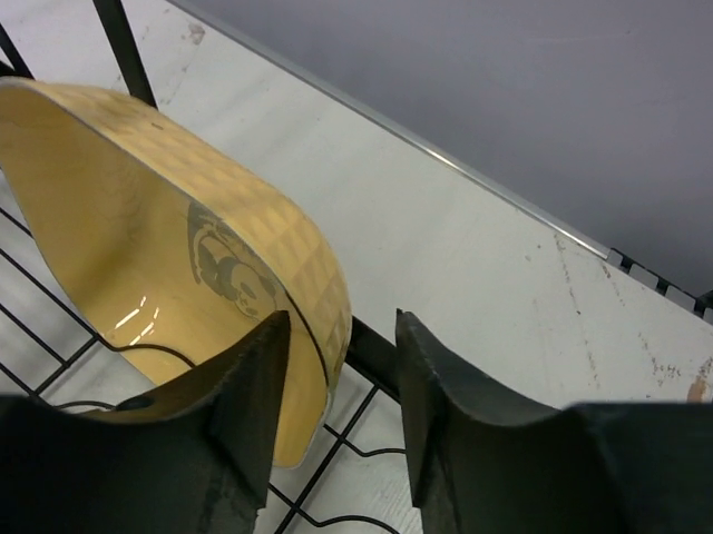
What's the depth to the surface at <355, 136>?
=> 0.323 m
Taking the surface at <622, 40> as the reference, how far behind it is the surface at <350, 85> in depth?
=> 0.137 m
So how far away from us is the surface at <575, 480> in this picture?
=> 0.034 m
Based on this photo, what's the distance between the surface at <350, 85> and the surface at <622, 40>?
=> 0.211 m
Measure the straight-line distance from the surface at <575, 480> to the surface at <355, 136>.
=> 0.312 m
